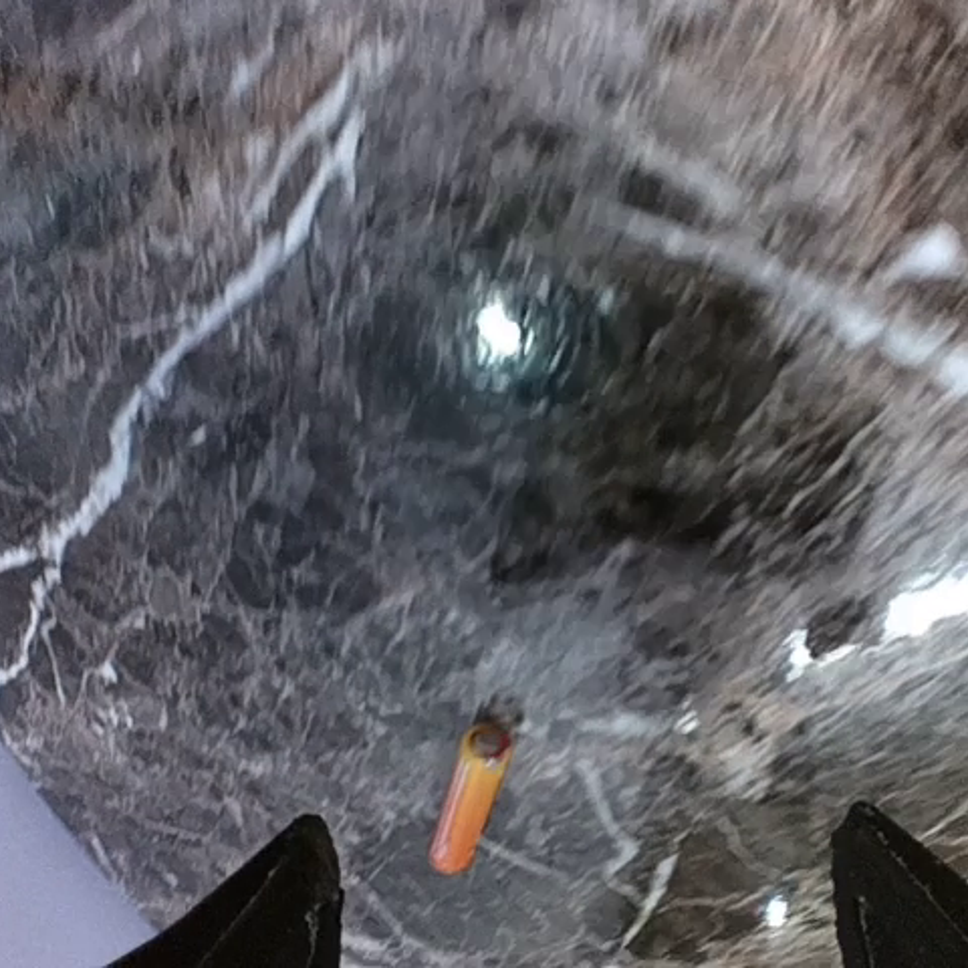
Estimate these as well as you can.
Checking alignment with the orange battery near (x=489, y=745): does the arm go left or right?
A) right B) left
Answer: B
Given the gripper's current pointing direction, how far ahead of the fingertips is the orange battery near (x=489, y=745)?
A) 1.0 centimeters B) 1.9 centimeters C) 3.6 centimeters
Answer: C
